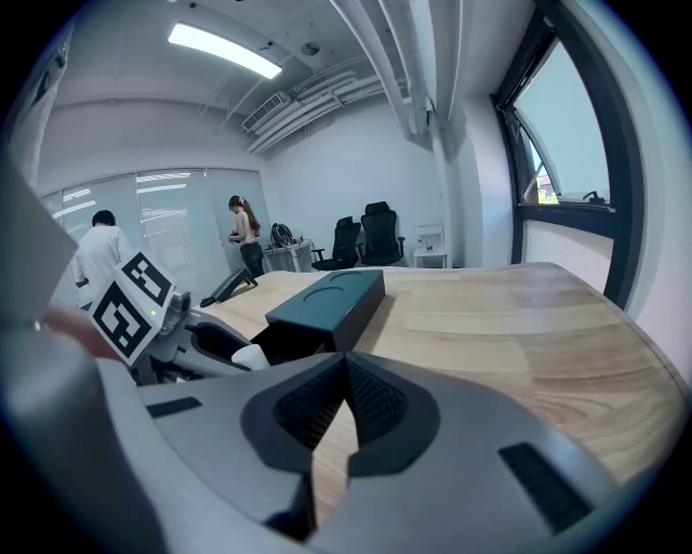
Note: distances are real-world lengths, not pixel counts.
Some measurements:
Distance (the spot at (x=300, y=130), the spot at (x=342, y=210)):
1757 millimetres
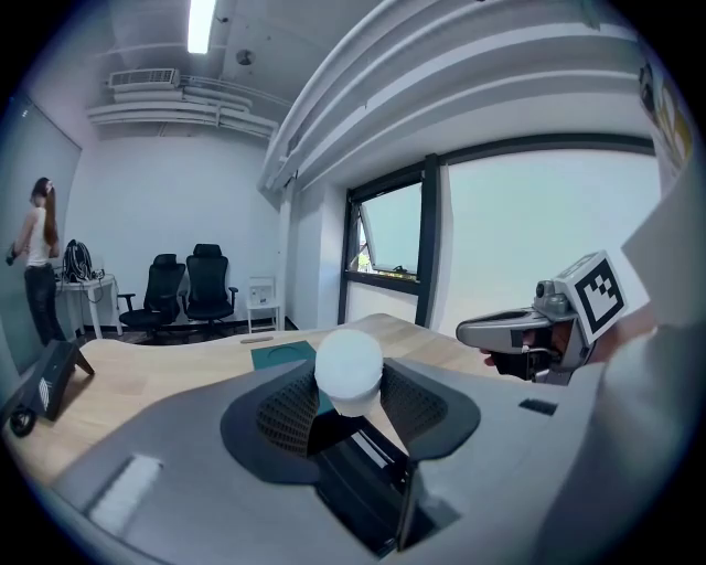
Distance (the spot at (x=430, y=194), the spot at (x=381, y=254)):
870 millimetres
